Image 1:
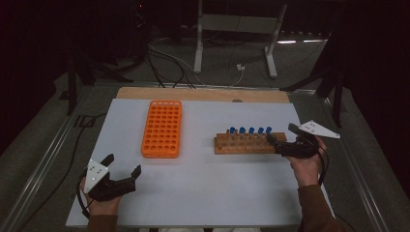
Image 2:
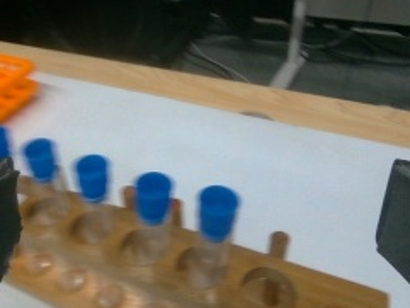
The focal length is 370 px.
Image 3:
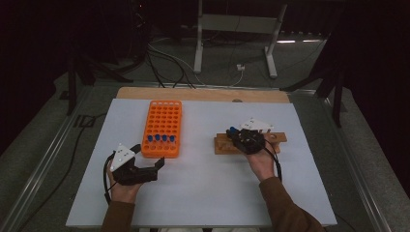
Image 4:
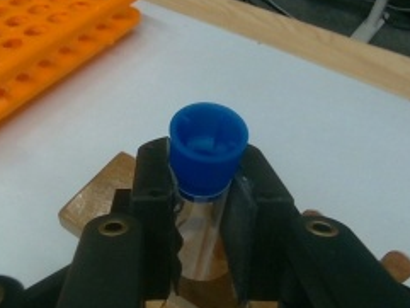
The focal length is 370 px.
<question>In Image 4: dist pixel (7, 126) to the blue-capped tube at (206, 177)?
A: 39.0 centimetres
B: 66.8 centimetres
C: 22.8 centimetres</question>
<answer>C</answer>
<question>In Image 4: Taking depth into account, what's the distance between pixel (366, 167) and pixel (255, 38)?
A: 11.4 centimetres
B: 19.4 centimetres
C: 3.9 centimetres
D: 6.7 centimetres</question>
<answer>B</answer>
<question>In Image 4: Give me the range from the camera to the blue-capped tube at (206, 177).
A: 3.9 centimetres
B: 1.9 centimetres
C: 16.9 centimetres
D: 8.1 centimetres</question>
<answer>D</answer>
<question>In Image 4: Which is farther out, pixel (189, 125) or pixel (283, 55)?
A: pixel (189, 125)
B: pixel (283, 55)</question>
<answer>B</answer>
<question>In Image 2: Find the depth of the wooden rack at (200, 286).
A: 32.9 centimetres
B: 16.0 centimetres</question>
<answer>B</answer>
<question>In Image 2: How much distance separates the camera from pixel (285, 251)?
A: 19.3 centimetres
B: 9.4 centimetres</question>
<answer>A</answer>
